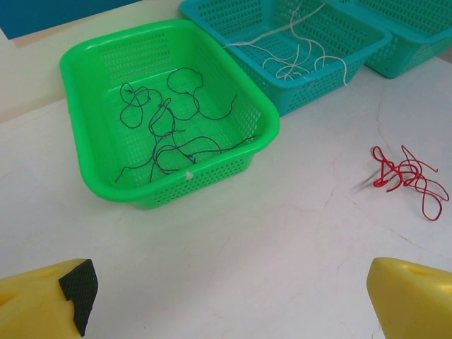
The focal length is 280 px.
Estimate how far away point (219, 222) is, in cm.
39.0
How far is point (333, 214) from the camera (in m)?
0.392
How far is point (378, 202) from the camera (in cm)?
40.1
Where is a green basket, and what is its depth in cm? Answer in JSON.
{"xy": [271, 134], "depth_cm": 35.6}
